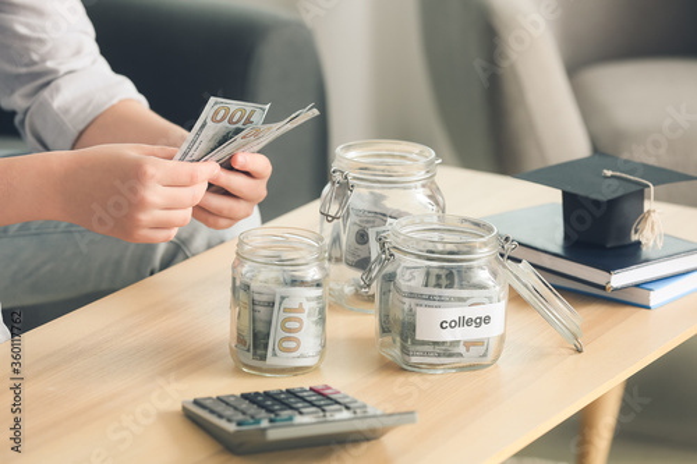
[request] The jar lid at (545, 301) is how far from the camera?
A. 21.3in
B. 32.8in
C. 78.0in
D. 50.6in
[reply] D
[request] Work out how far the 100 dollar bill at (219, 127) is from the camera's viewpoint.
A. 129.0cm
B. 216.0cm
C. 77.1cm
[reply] A
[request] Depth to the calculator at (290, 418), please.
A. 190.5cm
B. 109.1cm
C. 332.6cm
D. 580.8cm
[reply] B
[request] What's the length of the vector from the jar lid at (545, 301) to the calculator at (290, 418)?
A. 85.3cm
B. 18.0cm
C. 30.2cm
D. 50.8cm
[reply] C
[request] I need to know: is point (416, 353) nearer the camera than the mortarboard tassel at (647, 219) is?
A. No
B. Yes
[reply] B
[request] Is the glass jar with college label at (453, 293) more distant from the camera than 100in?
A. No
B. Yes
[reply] A
